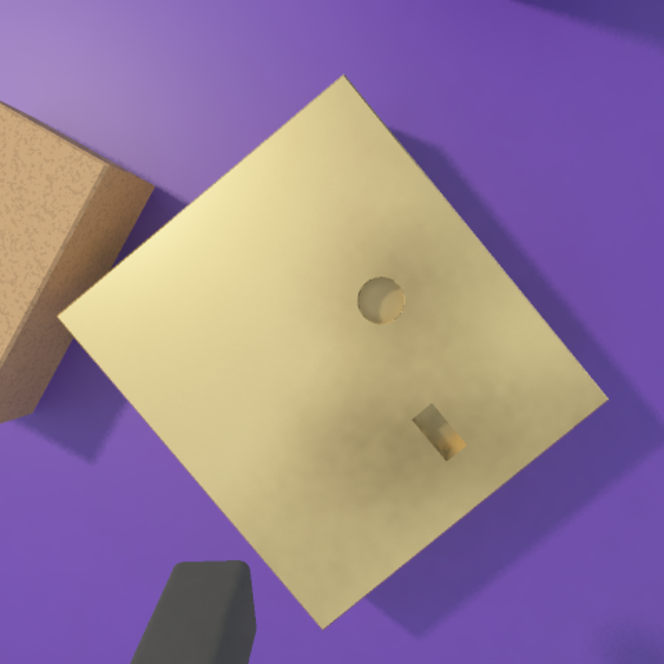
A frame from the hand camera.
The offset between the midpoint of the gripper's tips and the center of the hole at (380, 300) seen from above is 51 mm.
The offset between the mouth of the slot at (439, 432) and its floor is 9 mm.
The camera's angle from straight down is 6°.
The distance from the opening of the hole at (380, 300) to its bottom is 7 mm.
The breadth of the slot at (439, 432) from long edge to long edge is 6 mm.
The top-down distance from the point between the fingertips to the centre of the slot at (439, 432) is 20 mm.
